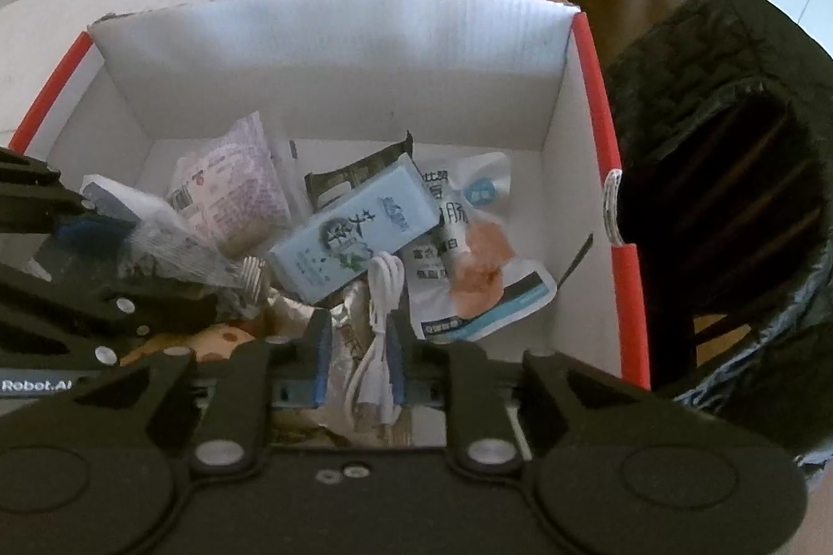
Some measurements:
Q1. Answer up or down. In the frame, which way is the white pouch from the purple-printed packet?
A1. down

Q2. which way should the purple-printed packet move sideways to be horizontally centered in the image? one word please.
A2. right

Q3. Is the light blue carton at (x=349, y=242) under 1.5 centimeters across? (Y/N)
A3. N

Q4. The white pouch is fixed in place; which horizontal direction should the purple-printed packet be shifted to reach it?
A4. right

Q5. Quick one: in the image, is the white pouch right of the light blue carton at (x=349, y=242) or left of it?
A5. right

